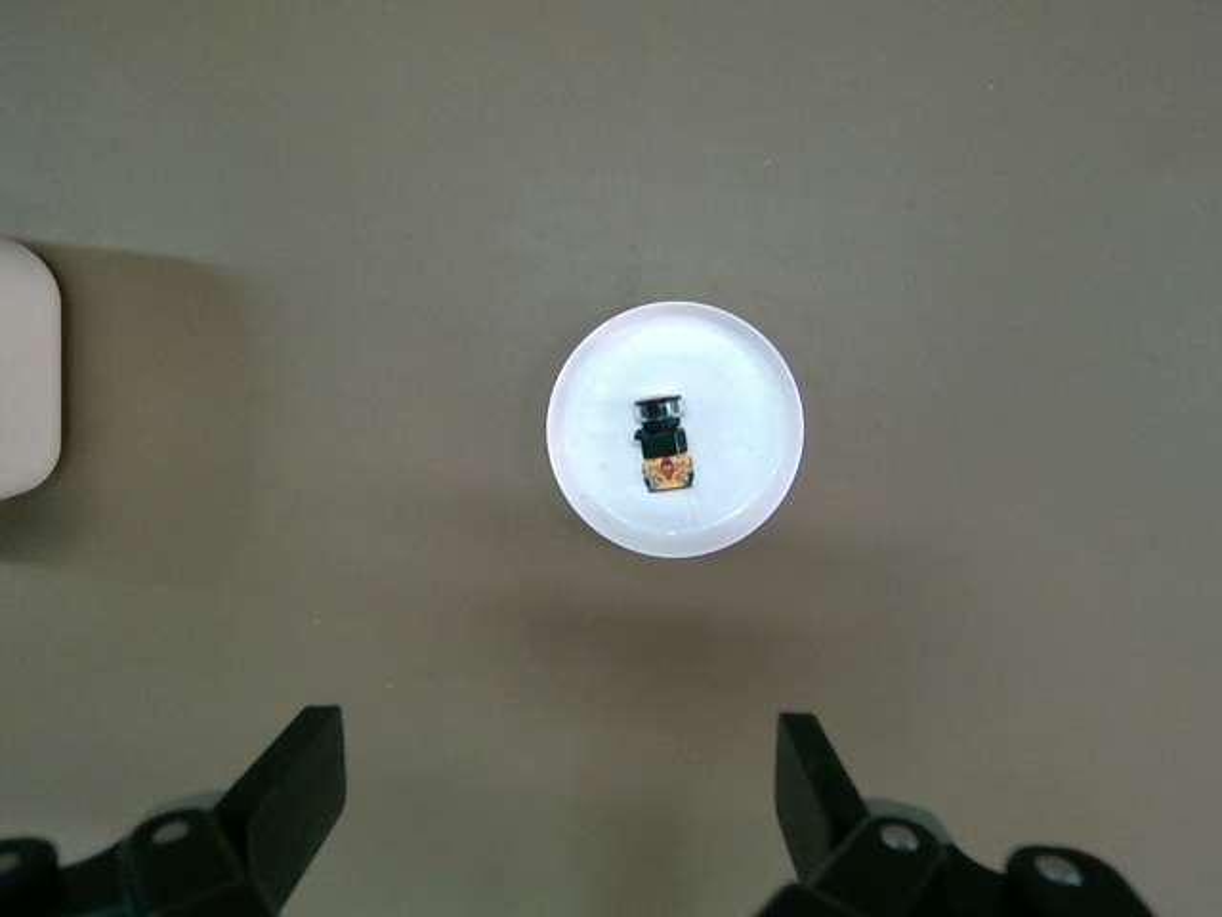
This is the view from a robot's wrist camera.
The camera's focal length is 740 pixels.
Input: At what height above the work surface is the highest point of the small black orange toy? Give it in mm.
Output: 24 mm
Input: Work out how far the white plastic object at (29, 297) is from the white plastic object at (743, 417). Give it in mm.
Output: 528 mm
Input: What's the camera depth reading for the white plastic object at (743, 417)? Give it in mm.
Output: 543 mm
